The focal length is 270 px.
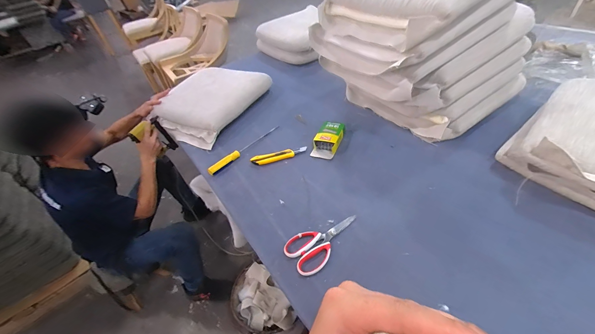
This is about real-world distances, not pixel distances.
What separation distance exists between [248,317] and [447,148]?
89.7cm

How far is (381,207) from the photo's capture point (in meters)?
0.683

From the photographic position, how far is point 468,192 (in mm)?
682

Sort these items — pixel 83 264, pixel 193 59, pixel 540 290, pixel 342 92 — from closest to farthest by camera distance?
pixel 540 290 → pixel 342 92 → pixel 83 264 → pixel 193 59

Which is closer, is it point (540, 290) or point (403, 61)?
point (540, 290)

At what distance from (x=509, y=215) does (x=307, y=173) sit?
1.674 feet

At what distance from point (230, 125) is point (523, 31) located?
97.7 cm

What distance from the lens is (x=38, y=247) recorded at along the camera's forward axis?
4.526ft

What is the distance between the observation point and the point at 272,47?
1422mm

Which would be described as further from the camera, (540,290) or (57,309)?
(57,309)

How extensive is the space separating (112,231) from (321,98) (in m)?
1.276

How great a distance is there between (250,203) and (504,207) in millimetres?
652

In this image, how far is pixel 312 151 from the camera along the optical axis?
0.880 meters

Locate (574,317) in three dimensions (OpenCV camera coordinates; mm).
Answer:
(479, 260, 458)

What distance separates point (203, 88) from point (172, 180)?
0.582 meters

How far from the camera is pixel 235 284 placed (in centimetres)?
107.9

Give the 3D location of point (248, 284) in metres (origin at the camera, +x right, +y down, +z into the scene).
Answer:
(-0.194, 0.469, 1.056)

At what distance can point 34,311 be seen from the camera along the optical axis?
1455mm

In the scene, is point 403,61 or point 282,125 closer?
point 403,61

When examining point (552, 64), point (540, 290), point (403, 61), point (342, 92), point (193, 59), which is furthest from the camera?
point (193, 59)

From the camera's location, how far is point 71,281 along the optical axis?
58.87 inches

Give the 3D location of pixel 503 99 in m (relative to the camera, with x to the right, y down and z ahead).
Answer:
(0.681, -0.225, 0.877)

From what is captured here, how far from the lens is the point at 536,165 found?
616 mm
